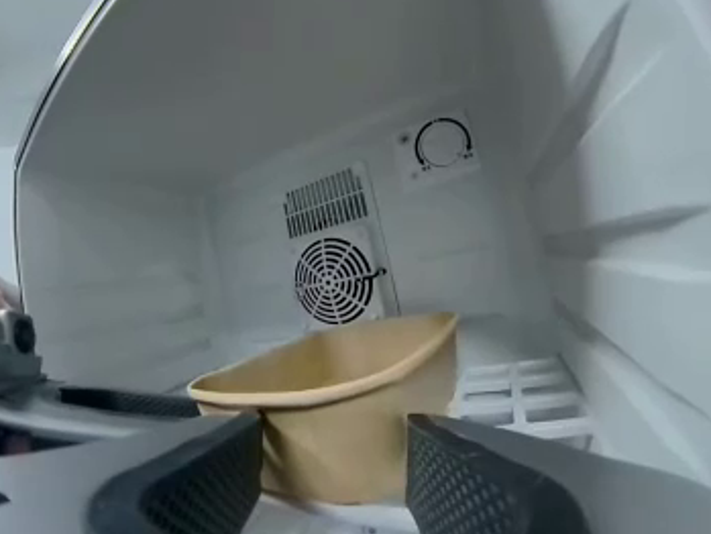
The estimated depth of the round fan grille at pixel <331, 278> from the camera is two hundred seventy-five millimetres.
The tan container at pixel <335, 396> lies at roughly ninety-four millimetres from the camera.
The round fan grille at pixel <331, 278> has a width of eighty-one millimetres.
